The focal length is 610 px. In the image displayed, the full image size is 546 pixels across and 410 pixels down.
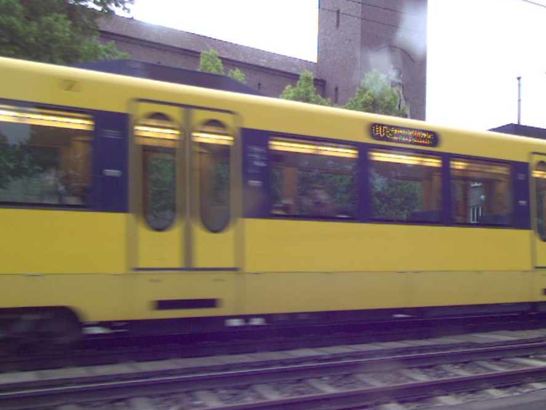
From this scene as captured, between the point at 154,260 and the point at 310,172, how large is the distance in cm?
257

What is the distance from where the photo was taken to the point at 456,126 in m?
10.5

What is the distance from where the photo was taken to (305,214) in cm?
883

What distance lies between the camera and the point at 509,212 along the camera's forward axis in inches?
555

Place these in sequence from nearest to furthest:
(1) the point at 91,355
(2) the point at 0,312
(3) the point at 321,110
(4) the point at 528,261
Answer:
(2) the point at 0,312 < (1) the point at 91,355 < (3) the point at 321,110 < (4) the point at 528,261

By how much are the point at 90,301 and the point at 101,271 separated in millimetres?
362

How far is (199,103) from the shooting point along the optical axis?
835 cm

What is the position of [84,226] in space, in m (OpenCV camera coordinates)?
(-2.23, 0.26, 7.52)

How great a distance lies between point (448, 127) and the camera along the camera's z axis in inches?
404

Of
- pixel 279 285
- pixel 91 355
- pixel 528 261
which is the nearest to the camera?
pixel 91 355

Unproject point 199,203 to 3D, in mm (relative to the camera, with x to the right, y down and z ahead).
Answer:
(-959, -18, 8160)

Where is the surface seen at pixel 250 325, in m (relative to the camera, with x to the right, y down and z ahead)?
(-0.31, 1.62, 8.51)

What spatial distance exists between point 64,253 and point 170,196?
1.43 metres

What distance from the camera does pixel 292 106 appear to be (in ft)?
29.5

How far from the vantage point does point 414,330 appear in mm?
10173

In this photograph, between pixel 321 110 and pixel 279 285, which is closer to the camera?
pixel 279 285

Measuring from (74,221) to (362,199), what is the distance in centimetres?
432

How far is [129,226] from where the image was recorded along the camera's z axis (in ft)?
25.5

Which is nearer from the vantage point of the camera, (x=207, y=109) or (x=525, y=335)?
(x=207, y=109)

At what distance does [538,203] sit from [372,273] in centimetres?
402

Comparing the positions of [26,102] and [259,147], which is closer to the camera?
[26,102]

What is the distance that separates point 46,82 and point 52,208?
1424mm

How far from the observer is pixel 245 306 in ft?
27.7
